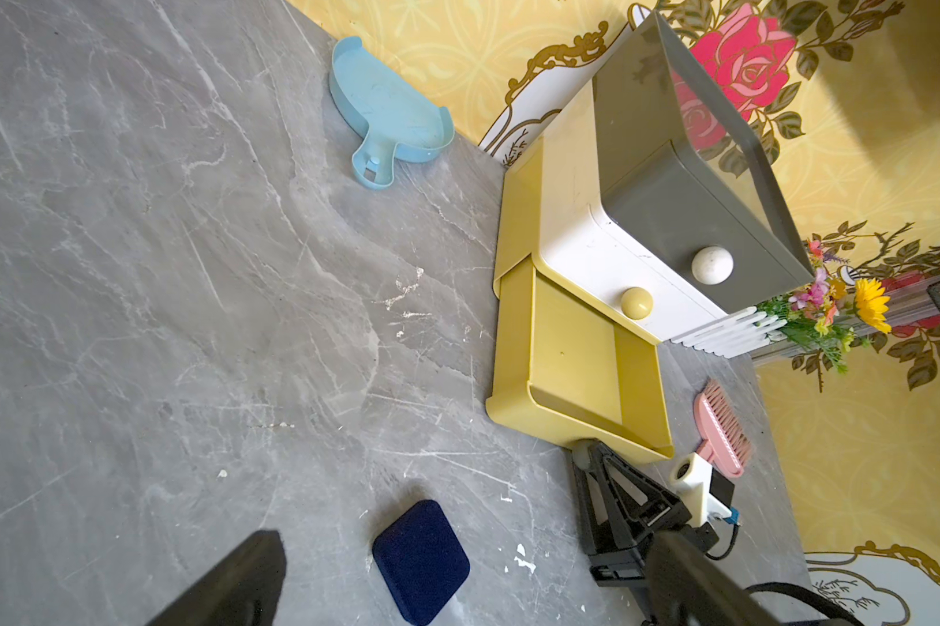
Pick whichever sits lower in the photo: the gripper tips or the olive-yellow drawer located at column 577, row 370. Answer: The gripper tips.
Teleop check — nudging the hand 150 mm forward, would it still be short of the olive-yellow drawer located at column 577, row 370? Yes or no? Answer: Yes
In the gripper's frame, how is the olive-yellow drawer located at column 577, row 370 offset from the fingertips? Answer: 136 mm right, then 147 mm down, then 318 mm forward.
